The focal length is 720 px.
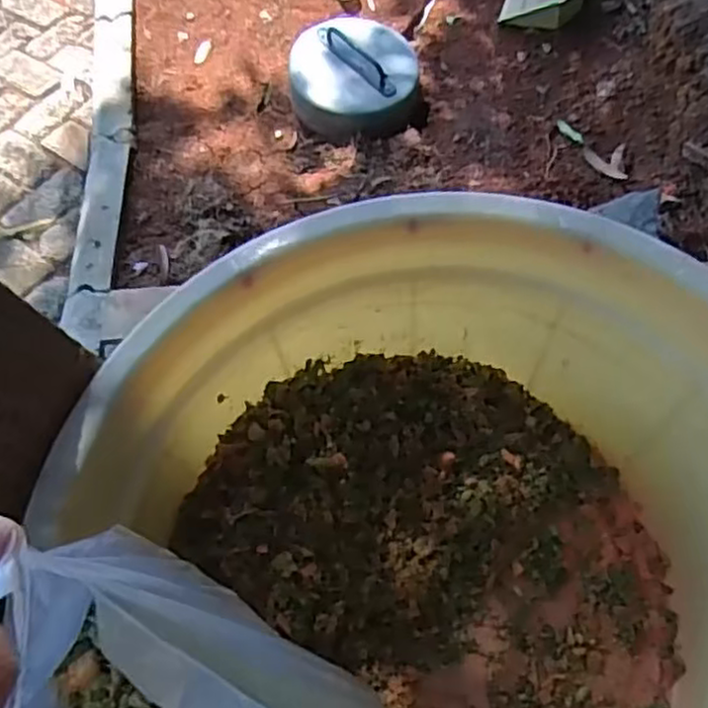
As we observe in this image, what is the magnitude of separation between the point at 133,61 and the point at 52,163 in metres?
0.333

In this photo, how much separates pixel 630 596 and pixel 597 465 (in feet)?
0.397

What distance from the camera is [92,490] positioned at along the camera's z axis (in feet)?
1.609

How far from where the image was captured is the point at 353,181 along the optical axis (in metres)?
1.674

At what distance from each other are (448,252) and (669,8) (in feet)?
4.993

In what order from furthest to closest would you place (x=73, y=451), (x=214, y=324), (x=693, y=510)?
(x=693, y=510), (x=214, y=324), (x=73, y=451)

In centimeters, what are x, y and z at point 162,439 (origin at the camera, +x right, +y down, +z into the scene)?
(-14.5, 6.5, 54.7)

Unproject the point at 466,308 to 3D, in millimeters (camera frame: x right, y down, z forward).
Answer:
(98, -40, 623)

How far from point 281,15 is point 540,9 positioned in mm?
678

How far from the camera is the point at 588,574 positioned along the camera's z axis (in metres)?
0.635

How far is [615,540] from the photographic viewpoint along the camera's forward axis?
0.649 metres

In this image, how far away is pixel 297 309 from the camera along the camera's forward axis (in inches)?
22.89

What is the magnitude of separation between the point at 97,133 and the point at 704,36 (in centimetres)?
138.2

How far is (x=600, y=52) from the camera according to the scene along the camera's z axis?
178.9cm

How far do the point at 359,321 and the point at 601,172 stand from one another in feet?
4.024

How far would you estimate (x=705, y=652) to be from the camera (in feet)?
1.880

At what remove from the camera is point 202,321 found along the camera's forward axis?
0.534 m

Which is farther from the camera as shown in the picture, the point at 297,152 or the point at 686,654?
the point at 297,152

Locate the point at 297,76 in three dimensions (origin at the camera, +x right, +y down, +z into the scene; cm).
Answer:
(-13.3, -65.1, 171.3)

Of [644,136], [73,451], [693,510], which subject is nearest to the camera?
[73,451]

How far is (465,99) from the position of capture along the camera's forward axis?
5.916 ft

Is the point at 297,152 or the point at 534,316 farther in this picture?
the point at 297,152
